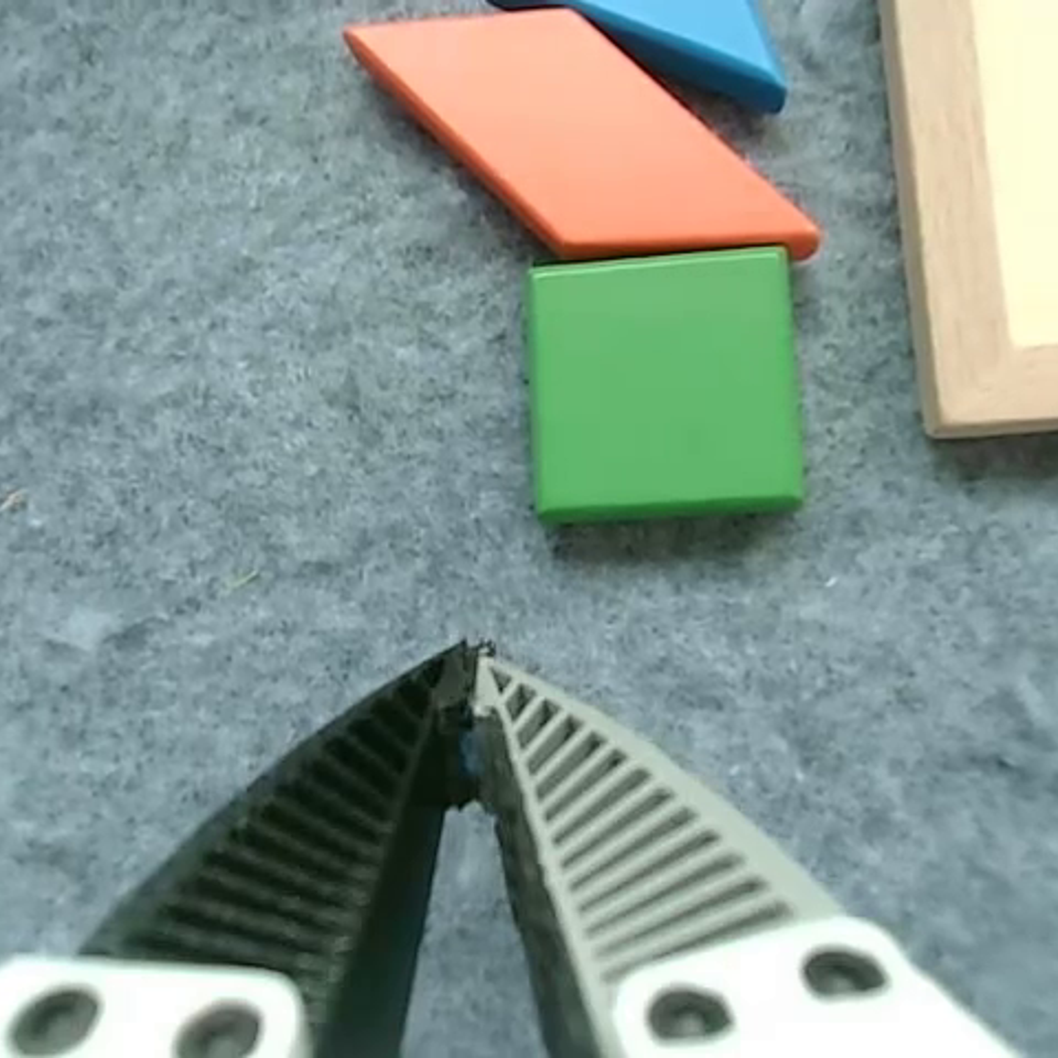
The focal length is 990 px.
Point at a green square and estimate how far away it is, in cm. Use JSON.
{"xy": [664, 375], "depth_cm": 13.0}
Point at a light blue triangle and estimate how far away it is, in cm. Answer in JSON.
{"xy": [713, 45], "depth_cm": 13.5}
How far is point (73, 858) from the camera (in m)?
0.145
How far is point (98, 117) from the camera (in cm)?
15.9
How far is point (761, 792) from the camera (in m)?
0.131
